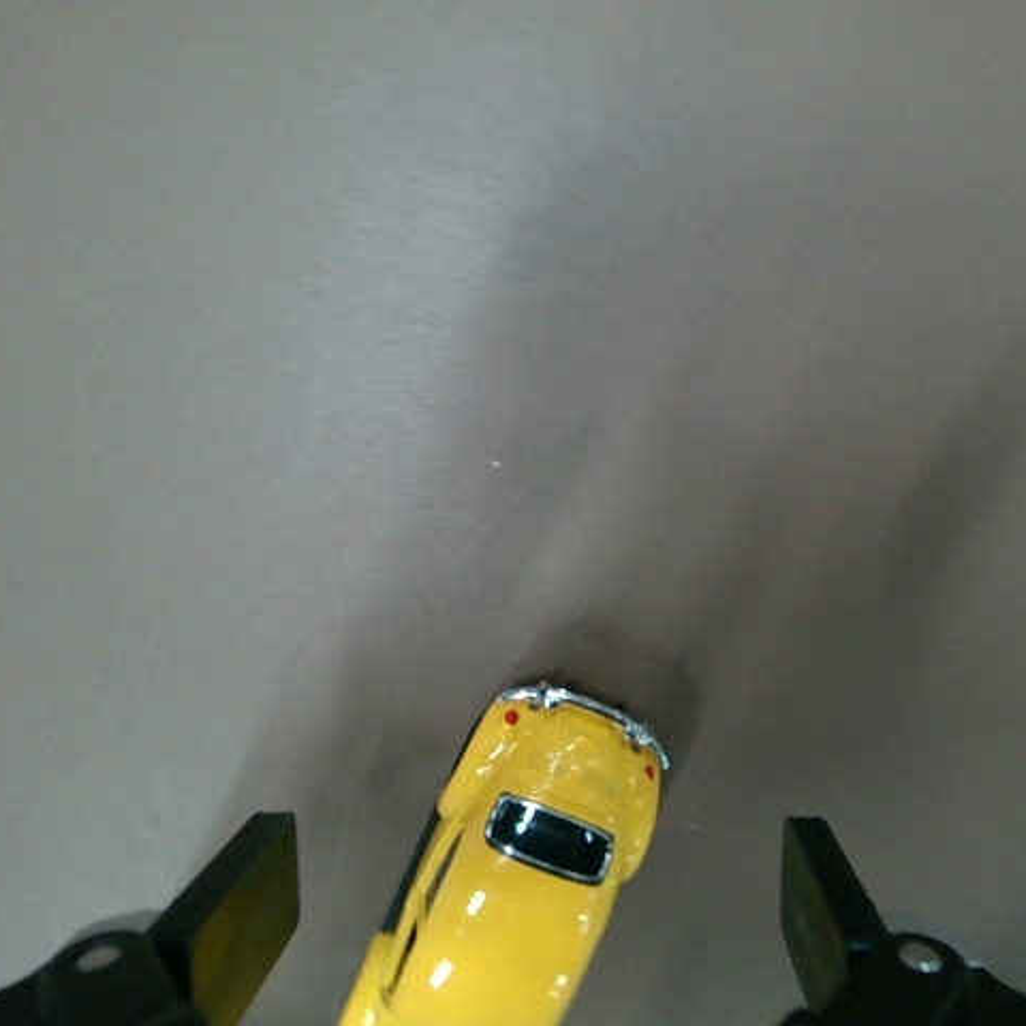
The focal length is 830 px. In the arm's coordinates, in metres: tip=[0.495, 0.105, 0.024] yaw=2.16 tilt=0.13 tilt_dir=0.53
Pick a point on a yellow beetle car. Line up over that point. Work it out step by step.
Yellow beetle car: at (524, 879)
Where the gripper would land: (544, 819)
Offset right in the image ≈ -0.004 m
Offset up in the image ≈ -0.011 m
Image right, in the arm's axes = (cos(yaw), sin(yaw)) = (cos(2.16), sin(2.16)) = (-0.556, 0.831)
Image up, in the arm's axes = (-sin(yaw), cos(yaw)) = (-0.831, -0.556)
Move = offset right · image right + offset up · image up = -0.004 · (-0.556, 0.831) + (-0.011) · (-0.831, -0.556) = (0.011, 0.003) m
Target = tip + move = (0.495, 0.105) + (0.011, 0.003) = (0.506, 0.108) m
Distance to move = √(0.011² + 0.003²) = 0.011 m
Lined up before the move (within 0.02 m)? 0.011 < 0.02, so yes
